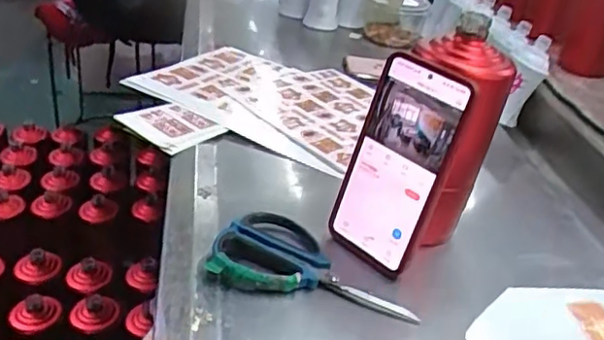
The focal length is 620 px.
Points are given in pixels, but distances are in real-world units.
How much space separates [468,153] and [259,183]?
21.3 centimetres

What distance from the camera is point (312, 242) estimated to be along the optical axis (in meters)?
0.515

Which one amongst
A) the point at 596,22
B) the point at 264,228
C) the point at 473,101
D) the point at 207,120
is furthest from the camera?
the point at 596,22

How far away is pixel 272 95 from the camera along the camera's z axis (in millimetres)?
780

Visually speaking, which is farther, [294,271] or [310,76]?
[310,76]

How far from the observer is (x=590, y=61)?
1.017 meters

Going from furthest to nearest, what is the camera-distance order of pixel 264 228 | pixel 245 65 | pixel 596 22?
1. pixel 596 22
2. pixel 245 65
3. pixel 264 228

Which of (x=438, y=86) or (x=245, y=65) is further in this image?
(x=245, y=65)

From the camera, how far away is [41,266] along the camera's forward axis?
105.3 cm

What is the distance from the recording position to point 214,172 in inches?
23.49

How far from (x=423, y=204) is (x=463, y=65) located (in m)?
0.115

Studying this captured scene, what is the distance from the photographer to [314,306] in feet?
1.546

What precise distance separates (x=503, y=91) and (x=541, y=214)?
7.45 inches

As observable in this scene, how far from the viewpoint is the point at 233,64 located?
0.827 m

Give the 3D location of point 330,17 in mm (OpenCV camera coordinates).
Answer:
(49, -261, 1069)

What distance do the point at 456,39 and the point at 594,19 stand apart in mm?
597

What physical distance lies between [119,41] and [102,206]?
0.638 m

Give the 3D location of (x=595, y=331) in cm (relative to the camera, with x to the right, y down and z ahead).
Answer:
(21.0, 11.5, 44.4)

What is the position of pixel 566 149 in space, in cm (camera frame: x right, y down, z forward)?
(34.8, -2.7, 81.7)

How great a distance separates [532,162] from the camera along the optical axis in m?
0.813

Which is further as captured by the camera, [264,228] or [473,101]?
[264,228]

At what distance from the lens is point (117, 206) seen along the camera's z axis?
1.247 meters

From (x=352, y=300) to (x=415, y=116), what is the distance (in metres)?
0.152
